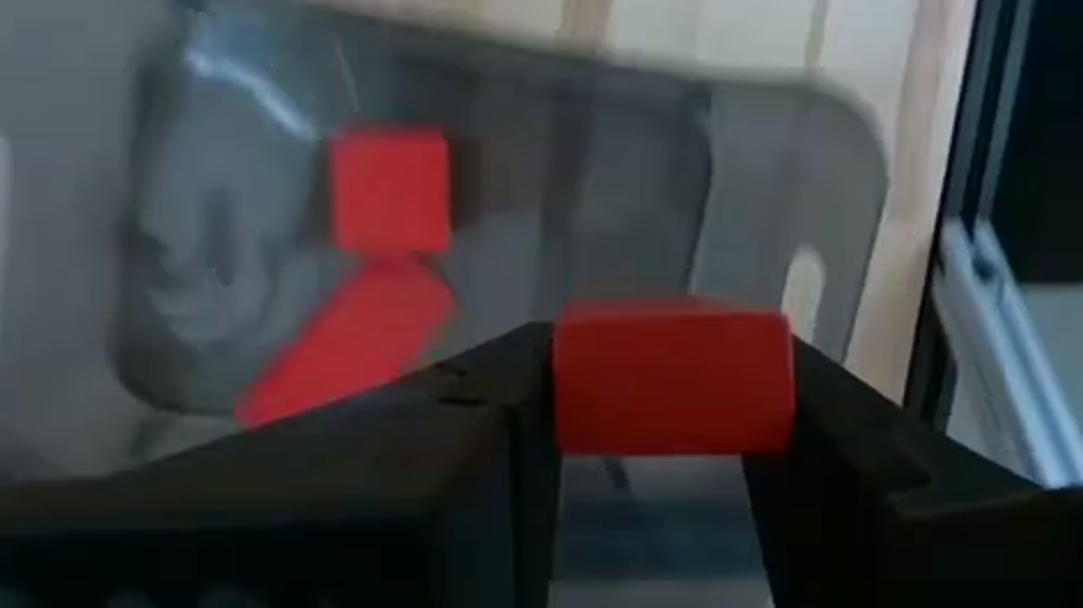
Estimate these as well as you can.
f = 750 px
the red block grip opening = 17 mm
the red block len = 27 mm
